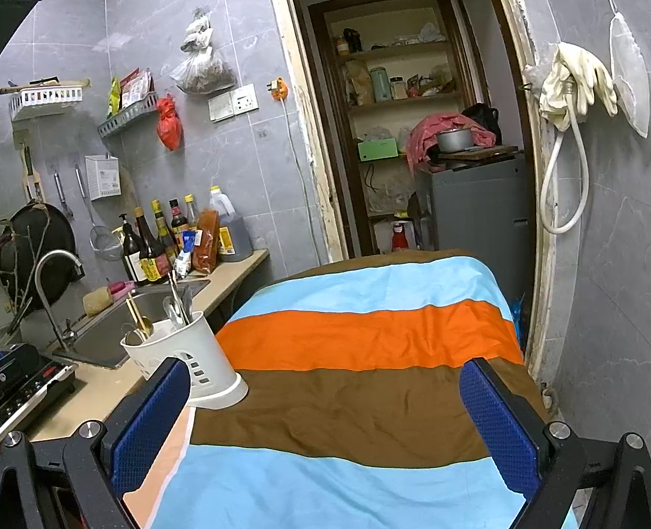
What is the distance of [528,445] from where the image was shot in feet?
0.20

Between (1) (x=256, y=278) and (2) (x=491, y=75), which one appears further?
(2) (x=491, y=75)

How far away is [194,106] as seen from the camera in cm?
93.1

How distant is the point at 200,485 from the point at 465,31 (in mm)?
2341

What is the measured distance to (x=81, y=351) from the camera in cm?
63.3

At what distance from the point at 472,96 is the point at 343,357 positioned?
1967 mm

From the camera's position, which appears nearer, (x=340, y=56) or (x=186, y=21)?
(x=186, y=21)

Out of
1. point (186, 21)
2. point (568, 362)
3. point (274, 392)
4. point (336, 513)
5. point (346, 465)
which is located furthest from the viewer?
point (568, 362)

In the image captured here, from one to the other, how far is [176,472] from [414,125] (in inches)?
88.31

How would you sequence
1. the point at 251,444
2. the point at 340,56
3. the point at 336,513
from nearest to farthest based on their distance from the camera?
the point at 336,513, the point at 251,444, the point at 340,56

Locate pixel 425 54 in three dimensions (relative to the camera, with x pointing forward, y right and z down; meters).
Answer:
(1.800, 0.692, -1.455)

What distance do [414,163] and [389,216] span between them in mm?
440

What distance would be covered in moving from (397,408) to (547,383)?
116.0 centimetres

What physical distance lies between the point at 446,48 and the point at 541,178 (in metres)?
1.50

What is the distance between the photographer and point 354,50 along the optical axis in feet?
6.00

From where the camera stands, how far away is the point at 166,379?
9.2 cm

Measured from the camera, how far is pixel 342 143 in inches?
80.63

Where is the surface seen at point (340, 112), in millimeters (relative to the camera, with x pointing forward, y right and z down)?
(1974, 103, -1015)

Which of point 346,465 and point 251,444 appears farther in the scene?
point 251,444

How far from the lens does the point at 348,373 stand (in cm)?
42.7

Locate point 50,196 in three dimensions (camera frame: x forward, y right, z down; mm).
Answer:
(733, -883, -225)

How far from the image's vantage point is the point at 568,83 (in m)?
0.53

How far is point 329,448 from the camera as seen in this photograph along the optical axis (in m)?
0.31
